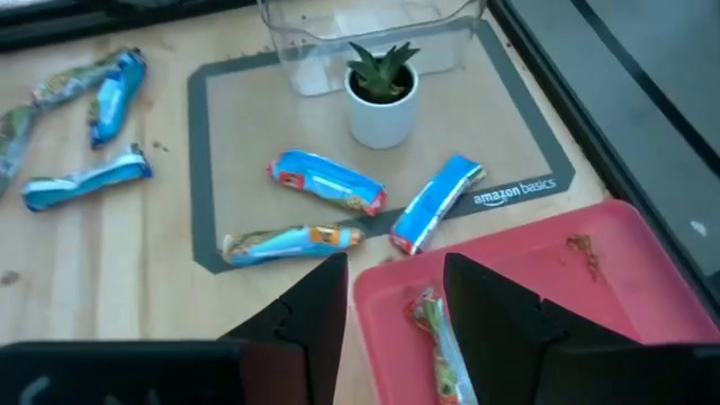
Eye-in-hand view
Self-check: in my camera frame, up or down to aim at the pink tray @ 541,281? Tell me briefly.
Needs to go down.

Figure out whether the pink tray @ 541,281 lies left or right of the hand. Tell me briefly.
right

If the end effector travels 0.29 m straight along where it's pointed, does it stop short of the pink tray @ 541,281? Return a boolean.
false

